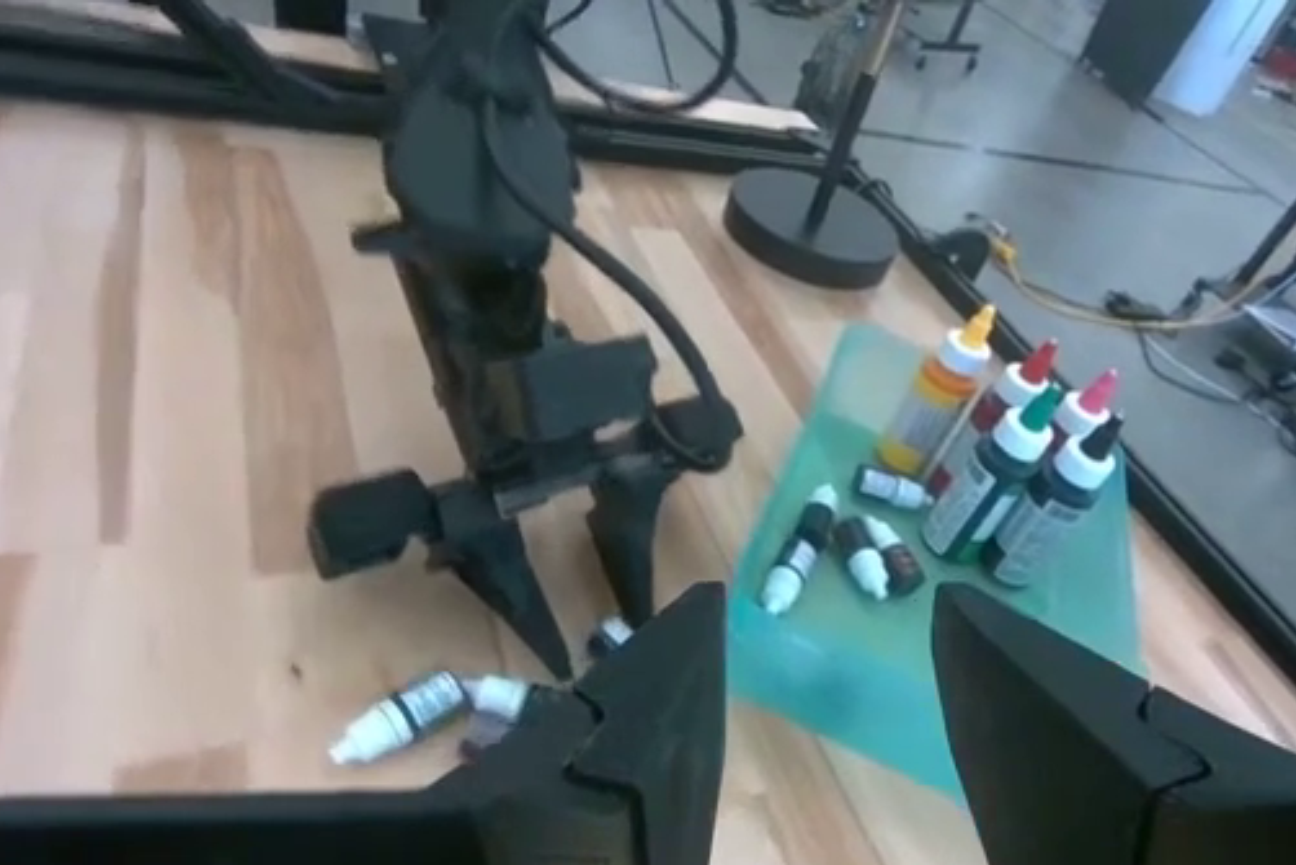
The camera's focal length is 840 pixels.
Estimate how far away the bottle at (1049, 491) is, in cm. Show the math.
Real size ≈ 3.3 cm
Endpoints: (1033, 478), (1081, 517)
Apparent size = √((1081 − 1033)² + (517 − 478)²) = 62 px
Depth = focal length × real size ÷ apparent size = 840 × 3.3 ÷ 62 = 44.7 cm
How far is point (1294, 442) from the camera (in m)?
2.783
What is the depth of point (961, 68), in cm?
487.1
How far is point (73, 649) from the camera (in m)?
0.303
